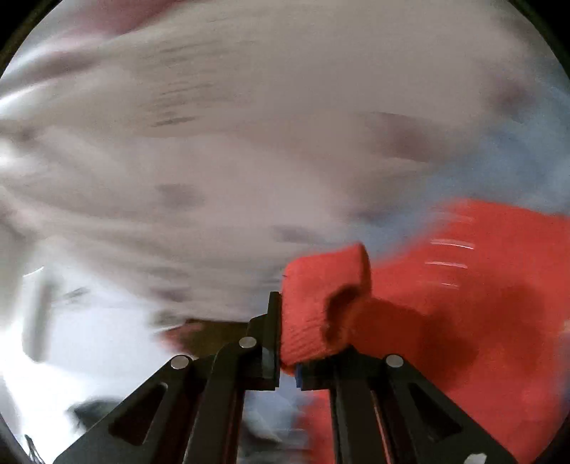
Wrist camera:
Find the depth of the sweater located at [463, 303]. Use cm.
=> Roughly 14.0 centimeters from the viewpoint.
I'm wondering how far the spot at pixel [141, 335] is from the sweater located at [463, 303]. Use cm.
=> roughly 178.6 centimeters
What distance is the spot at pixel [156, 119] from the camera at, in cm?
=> Maybe 17.0 centimeters.
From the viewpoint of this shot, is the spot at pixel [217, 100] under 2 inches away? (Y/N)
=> N
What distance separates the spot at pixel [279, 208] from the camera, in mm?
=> I'd say 345 millimeters.
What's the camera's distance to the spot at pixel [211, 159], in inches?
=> Its depth is about 9.6 inches.
